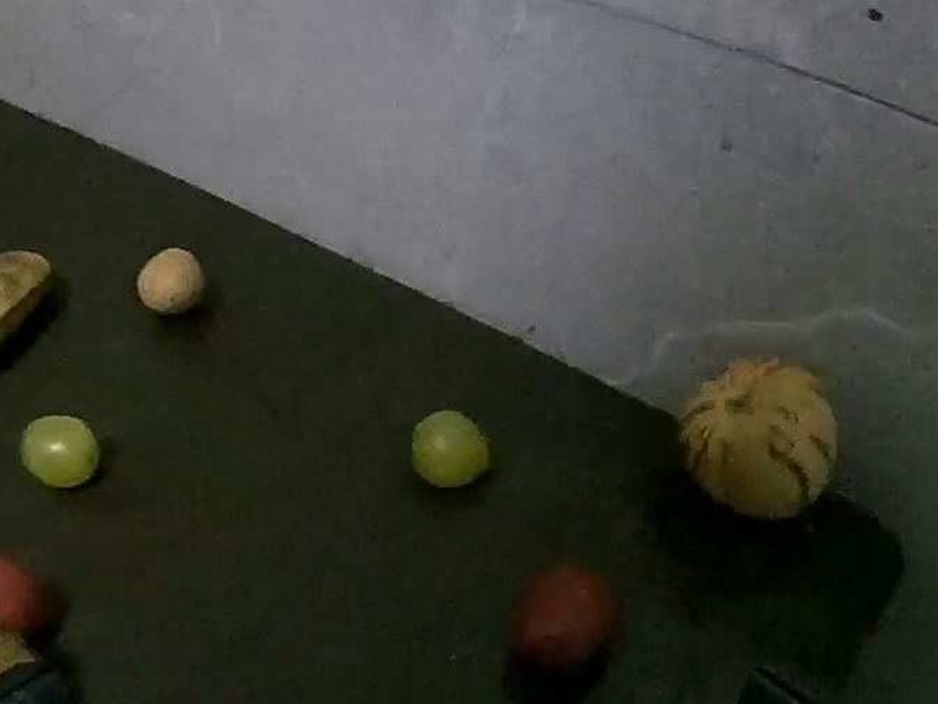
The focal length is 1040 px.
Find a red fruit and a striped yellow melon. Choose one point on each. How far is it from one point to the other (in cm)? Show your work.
Red fruit: pixel (570, 615), depth ≈ 28.9 cm
Striped yellow melon: pixel (755, 426), depth ≈ 30.7 cm
Offset across the image ≈ 8.1 cm
Depth offset = 30.7 - 28.9 = 1.8 cm
Straight-line distance = √(offset across the image² + depth offset²) = √(8.1² + 1.8²) = 8.3 cm
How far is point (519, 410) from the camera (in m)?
0.380
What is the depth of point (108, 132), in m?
0.525
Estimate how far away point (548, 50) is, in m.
0.322
